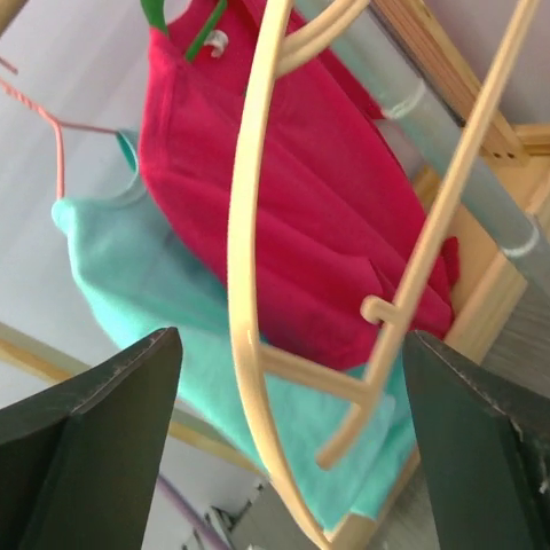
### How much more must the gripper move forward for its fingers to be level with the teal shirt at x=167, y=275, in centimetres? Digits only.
13.8

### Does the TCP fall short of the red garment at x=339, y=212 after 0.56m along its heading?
no

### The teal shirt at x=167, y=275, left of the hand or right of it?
left

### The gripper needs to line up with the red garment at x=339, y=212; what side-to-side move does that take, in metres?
0.042 right

